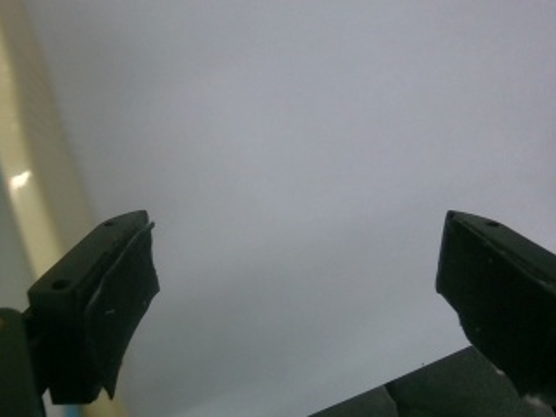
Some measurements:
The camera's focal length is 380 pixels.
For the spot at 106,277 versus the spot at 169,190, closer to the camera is the spot at 106,277.
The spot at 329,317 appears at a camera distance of 33 centimeters.
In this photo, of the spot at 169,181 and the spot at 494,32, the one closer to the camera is the spot at 169,181.
